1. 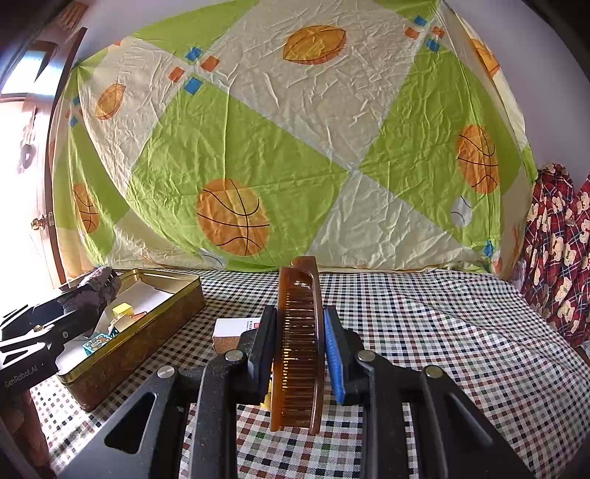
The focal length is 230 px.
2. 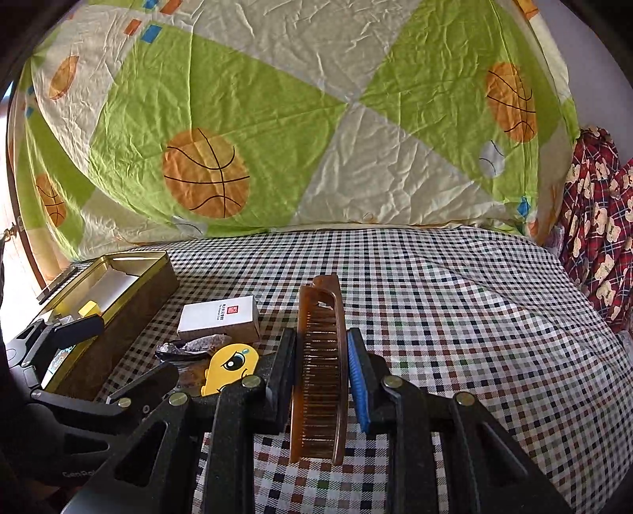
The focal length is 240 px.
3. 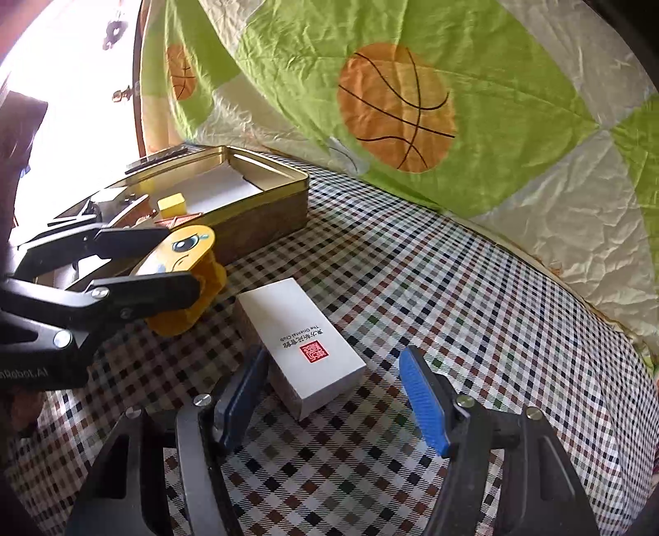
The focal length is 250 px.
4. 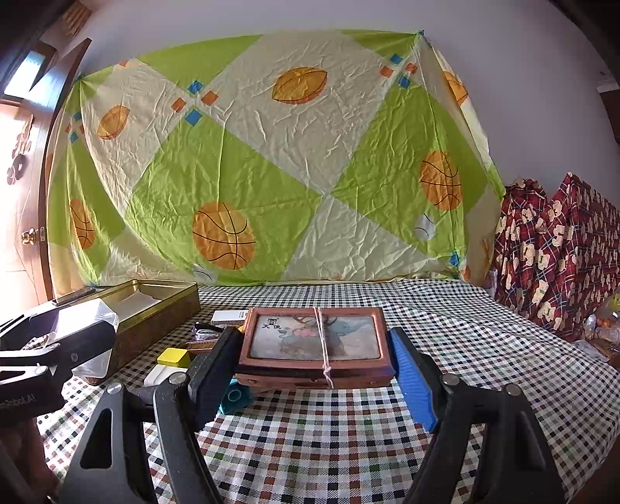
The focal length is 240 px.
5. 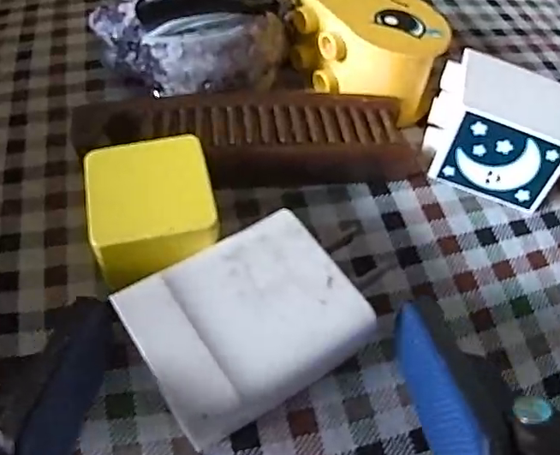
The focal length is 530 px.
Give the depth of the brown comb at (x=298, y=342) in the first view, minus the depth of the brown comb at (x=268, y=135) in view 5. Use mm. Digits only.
-36
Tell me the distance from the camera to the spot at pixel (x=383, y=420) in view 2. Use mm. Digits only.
63
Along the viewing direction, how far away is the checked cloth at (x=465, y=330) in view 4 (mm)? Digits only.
297
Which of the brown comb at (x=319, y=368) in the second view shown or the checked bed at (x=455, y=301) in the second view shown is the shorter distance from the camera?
brown comb
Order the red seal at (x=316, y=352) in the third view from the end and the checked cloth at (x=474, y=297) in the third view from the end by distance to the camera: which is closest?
red seal
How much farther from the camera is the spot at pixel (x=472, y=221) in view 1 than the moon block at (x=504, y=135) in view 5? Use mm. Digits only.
248
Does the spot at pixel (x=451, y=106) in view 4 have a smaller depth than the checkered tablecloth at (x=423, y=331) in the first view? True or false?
false
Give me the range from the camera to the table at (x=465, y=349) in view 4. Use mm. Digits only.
249
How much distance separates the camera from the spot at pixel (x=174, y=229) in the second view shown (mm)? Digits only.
401
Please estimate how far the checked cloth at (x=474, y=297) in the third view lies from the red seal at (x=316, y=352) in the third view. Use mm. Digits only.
160
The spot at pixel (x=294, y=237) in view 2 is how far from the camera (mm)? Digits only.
396
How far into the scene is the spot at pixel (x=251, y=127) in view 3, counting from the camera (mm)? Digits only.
381
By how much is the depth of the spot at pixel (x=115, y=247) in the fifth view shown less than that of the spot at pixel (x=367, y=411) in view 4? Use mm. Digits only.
62
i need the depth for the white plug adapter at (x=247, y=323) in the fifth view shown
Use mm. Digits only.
106
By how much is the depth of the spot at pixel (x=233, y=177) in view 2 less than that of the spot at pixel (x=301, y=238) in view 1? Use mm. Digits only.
98
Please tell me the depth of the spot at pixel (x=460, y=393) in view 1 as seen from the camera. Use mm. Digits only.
49
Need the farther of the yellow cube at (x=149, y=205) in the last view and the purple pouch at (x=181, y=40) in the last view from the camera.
purple pouch
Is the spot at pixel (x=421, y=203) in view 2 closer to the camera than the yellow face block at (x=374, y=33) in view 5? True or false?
false
